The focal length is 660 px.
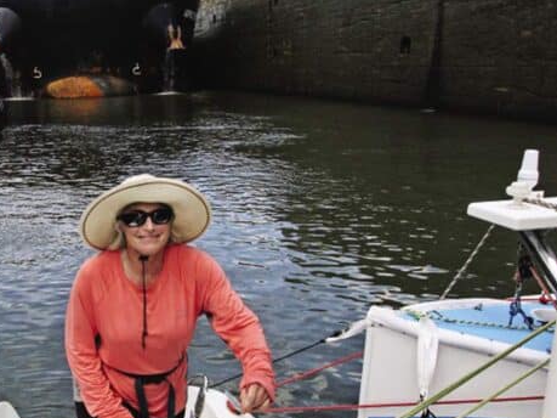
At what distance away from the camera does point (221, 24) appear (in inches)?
1582

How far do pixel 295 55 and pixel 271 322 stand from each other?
24.5 m

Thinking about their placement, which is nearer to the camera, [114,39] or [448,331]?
[448,331]

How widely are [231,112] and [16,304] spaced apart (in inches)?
720

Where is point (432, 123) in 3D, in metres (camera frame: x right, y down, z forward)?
(3.75, -2.13, 18.06)

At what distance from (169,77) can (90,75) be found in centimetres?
374

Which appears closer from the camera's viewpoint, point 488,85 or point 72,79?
point 488,85

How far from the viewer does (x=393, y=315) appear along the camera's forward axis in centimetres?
363

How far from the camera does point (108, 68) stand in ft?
98.2

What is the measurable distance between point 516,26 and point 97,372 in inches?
657

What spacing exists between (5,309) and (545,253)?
491 cm

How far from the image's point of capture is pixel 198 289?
2.17 m

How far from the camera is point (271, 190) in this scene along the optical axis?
11399 mm

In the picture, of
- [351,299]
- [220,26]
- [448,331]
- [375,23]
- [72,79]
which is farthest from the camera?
[220,26]

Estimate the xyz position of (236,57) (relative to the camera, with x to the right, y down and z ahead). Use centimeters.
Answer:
(-252, -826, 3706)

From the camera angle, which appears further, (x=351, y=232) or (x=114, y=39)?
(x=114, y=39)

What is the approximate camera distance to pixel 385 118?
778 inches

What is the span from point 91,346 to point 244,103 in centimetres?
2586

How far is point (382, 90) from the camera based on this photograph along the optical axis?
2317cm

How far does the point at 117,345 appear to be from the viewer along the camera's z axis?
6.74 feet

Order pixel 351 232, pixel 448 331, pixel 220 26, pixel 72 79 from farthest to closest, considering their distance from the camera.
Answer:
pixel 220 26
pixel 72 79
pixel 351 232
pixel 448 331

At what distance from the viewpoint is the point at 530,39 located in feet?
54.0

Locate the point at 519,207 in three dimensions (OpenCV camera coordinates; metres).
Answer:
(0.97, 0.00, 3.00)
